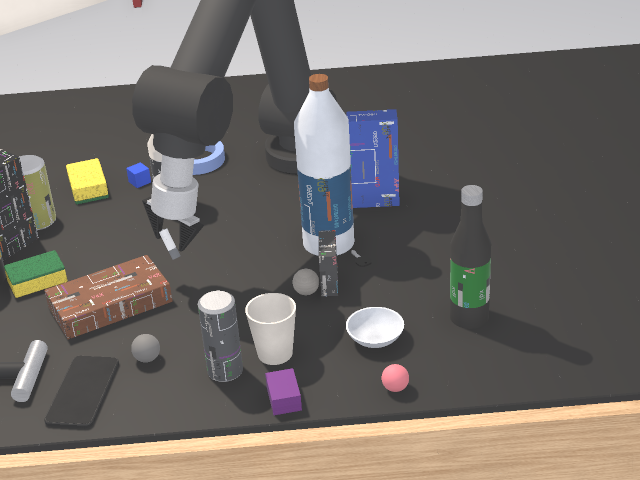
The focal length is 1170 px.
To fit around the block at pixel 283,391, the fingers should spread 0.04 meters.
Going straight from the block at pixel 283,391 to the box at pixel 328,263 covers 0.27 meters.
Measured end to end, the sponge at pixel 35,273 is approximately 0.09 meters.
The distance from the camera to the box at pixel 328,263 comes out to 1.84 meters.
